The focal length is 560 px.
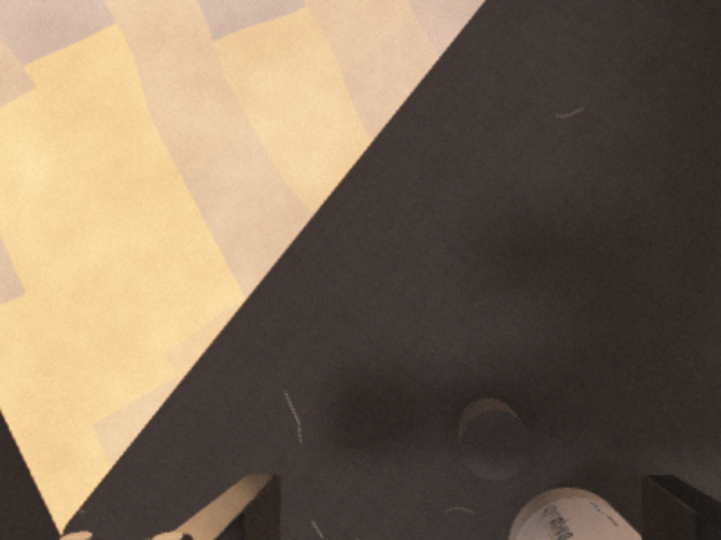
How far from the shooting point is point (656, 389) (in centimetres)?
21.5

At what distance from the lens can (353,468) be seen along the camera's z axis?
0.232m

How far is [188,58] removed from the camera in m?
0.268

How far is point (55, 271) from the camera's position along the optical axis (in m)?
0.265

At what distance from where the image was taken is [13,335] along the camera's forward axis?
265 mm

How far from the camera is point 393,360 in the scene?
23.5 cm

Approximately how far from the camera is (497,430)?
0.186 m
